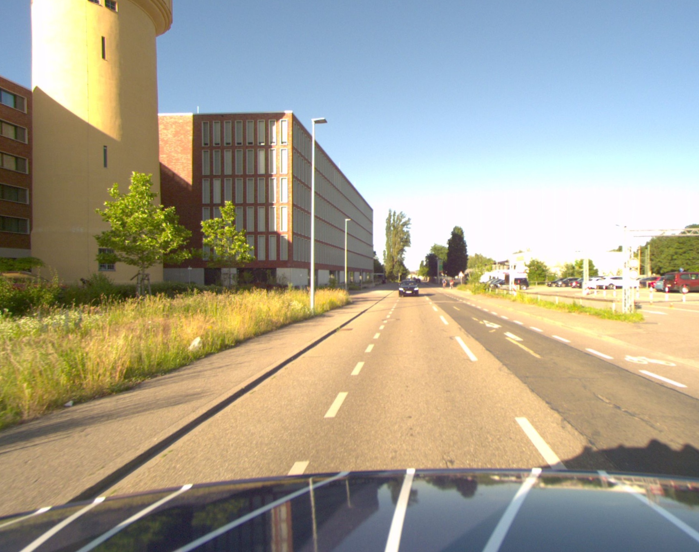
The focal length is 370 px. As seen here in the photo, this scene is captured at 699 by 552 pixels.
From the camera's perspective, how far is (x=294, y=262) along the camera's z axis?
151ft

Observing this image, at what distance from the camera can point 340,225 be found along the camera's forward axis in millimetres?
68250

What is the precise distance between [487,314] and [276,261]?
32.4 m

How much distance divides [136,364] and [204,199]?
43.6 m

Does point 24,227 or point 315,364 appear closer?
point 315,364

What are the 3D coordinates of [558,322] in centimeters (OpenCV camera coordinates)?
(849, 188, 1379)

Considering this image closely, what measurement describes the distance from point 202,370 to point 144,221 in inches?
487

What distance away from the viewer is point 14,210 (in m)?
42.3

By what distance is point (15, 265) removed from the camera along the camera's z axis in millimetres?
29568

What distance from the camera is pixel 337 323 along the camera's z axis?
14.8m

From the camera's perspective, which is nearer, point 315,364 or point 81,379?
point 81,379

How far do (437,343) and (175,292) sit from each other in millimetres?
17957

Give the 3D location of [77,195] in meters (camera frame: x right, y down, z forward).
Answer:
(-21.01, -6.36, 33.81)

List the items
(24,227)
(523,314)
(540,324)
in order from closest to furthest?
(540,324), (523,314), (24,227)

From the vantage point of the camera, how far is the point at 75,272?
3369 cm

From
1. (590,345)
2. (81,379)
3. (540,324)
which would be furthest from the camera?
(540,324)

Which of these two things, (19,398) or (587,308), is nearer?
(19,398)

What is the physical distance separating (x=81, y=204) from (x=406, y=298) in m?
27.3

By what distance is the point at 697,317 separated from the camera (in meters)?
12.7

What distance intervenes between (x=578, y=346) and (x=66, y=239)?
37.4 metres

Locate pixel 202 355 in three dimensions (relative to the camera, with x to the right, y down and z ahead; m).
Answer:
(-3.06, 1.73, 8.64)

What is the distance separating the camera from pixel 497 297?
3066 cm

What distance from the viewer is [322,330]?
12.8 meters
